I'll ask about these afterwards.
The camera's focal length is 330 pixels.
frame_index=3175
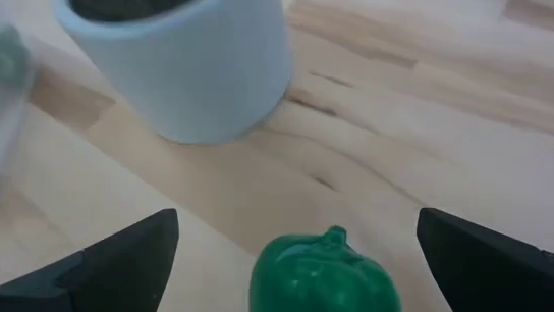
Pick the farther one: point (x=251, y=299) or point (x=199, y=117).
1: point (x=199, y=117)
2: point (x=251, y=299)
1
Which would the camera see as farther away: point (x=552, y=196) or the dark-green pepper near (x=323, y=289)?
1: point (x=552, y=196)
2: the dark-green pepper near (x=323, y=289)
1
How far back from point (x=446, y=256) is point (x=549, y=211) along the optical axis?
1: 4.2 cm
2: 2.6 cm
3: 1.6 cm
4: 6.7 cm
1
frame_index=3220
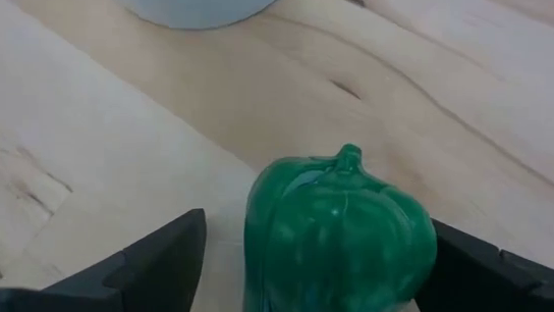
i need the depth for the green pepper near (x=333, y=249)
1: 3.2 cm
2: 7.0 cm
2
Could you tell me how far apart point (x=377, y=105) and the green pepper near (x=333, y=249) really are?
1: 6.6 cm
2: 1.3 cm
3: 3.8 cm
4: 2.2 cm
1
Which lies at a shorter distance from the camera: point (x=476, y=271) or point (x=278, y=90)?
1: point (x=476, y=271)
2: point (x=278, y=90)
1
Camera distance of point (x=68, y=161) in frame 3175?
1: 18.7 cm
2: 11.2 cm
1
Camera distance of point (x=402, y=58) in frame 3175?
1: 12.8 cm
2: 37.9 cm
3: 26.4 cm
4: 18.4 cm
4
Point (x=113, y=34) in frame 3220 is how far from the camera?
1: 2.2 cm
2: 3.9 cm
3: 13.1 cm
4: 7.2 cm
3
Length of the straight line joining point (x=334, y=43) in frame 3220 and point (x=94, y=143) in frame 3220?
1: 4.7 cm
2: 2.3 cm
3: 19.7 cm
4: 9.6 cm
4
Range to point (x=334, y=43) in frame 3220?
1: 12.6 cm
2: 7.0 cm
1
